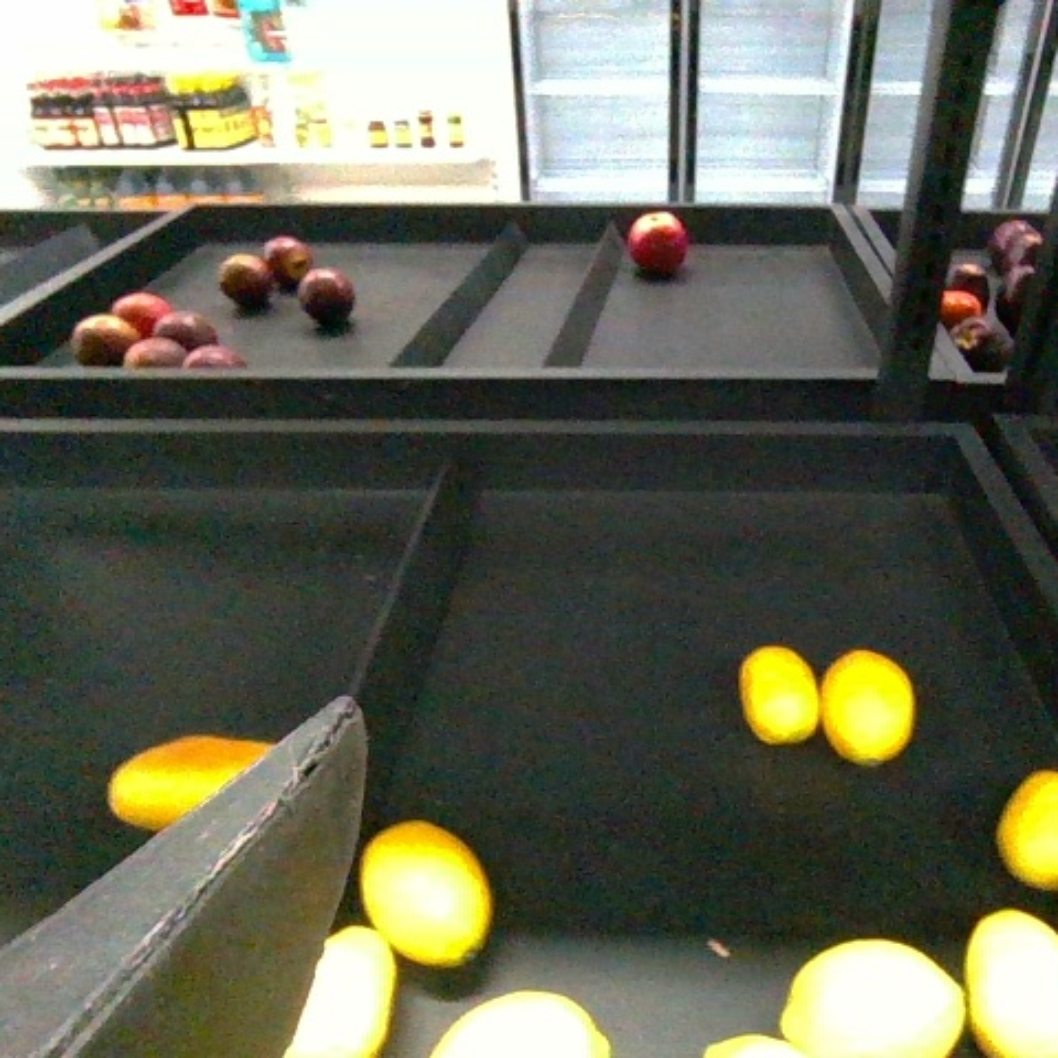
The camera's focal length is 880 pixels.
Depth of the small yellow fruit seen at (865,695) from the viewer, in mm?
~621 mm.
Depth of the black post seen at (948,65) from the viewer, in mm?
~721 mm.
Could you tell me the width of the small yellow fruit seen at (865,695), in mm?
~63 mm.
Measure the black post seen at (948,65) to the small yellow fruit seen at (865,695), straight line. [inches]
~20.6 in.
